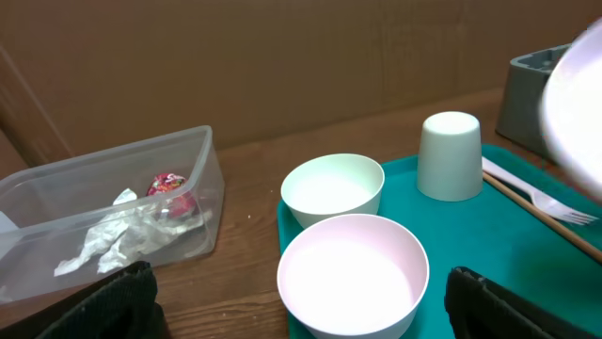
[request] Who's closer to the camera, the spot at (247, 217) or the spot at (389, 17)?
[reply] the spot at (247, 217)
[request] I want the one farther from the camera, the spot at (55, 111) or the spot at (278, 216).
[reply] the spot at (55, 111)
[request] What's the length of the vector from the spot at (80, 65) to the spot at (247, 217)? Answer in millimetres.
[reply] 430 mm
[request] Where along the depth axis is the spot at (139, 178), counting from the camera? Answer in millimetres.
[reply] 480 mm
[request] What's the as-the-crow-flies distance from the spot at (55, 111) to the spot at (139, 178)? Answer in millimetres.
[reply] 269 mm
